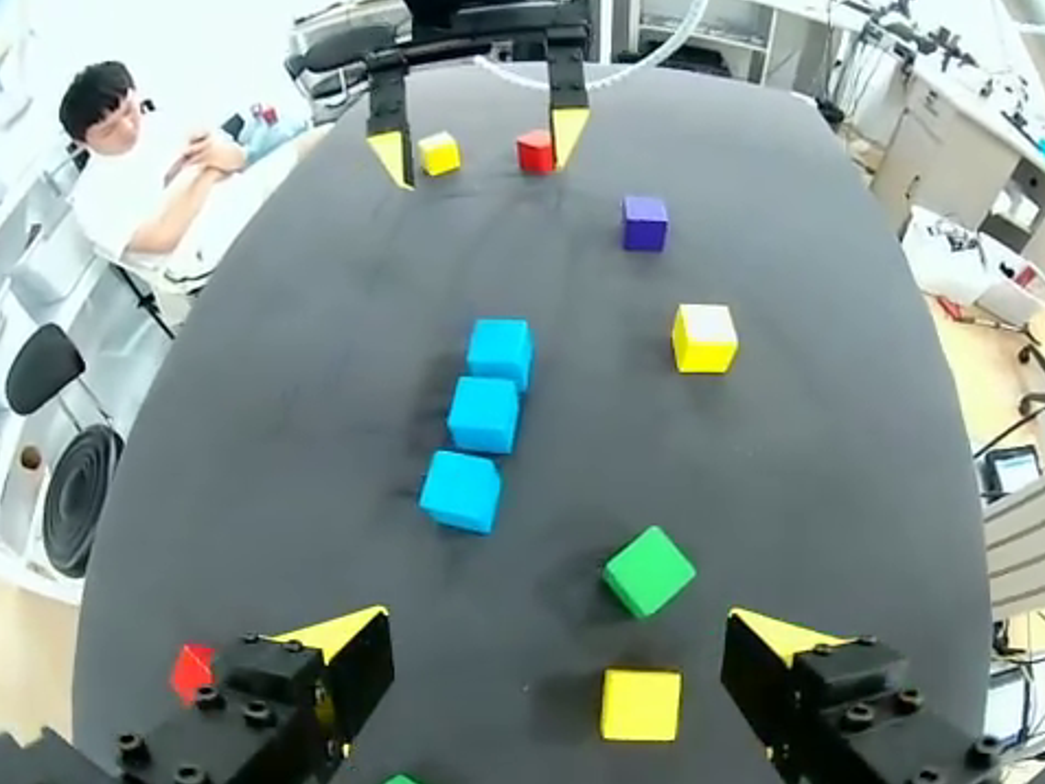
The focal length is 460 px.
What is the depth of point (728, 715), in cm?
19.1
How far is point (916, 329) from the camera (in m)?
0.29
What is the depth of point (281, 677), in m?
0.06
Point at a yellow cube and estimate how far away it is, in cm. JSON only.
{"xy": [638, 701], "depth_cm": 17.2}
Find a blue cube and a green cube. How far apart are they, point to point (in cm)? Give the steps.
Blue cube: pixel (502, 344), depth: about 25.0 cm
Green cube: pixel (649, 570), depth: about 19.6 cm
Gap in the image plane: about 13.2 cm
Depth gap = 25.0 - 19.6 = 5.4 cm
Total distance = sqrt(gap in the image plane^2 + depth gap^2) = sqrt(13.2^2 + 5.4^2) = 14.3 cm
